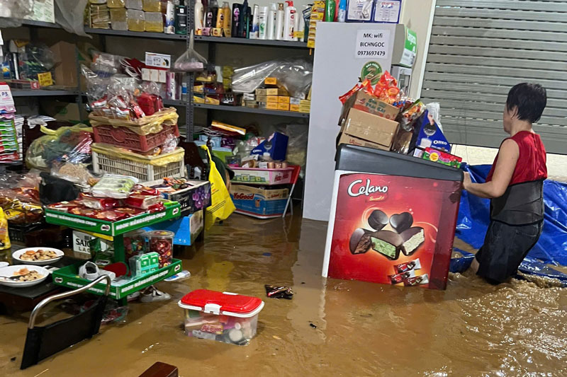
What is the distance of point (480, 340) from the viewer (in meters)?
2.51

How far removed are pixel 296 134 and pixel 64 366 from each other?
3.23 m

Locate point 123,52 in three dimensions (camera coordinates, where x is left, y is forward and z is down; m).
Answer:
(1.88, 5.41, -1.60)

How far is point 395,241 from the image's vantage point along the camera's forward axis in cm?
301

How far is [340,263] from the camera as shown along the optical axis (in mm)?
3131

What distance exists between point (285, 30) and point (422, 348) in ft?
10.3

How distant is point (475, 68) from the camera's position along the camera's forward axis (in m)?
4.64

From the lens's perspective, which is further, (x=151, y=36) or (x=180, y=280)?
(x=151, y=36)

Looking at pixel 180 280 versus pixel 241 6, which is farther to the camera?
pixel 241 6

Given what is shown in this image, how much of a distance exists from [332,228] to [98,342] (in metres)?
1.55

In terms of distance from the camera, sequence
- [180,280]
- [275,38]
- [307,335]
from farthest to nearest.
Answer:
[275,38] > [180,280] > [307,335]

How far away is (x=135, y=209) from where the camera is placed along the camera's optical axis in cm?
249

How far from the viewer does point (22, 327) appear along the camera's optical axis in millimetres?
2383

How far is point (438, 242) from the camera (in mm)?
2977

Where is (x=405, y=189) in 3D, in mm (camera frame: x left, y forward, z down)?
(-785, 2957, 9)

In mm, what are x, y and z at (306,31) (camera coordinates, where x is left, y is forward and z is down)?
(-217, 4336, -1481)

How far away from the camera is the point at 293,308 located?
2.73 m

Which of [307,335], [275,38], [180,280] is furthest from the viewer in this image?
[275,38]

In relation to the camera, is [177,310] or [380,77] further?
[380,77]

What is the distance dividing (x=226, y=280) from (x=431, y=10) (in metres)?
3.38

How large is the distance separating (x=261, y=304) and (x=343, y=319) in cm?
57

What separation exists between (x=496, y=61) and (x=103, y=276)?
4.17 meters

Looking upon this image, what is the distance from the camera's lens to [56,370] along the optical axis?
6.73ft
